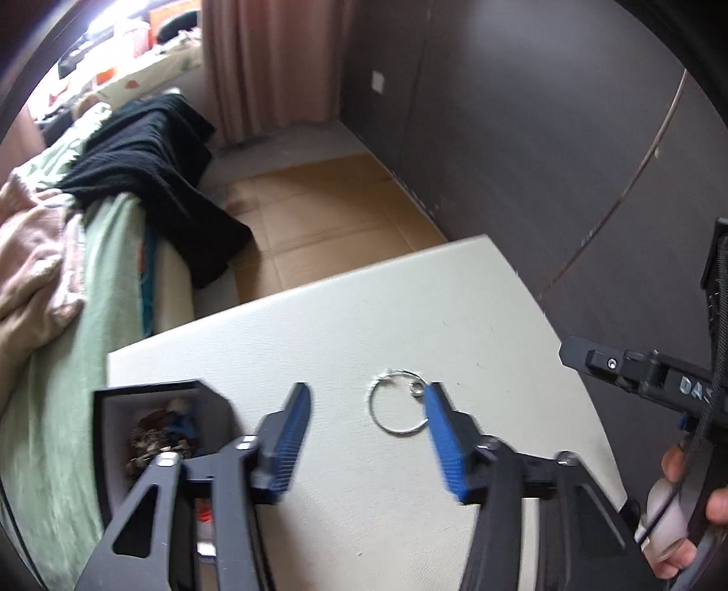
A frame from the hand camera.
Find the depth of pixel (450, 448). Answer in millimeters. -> 80 mm
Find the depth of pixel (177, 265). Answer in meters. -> 0.538 m
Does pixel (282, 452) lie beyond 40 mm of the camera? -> yes
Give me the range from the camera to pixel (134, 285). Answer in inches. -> 12.3 in
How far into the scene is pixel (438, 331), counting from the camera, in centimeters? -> 23.7 cm
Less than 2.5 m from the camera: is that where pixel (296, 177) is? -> yes
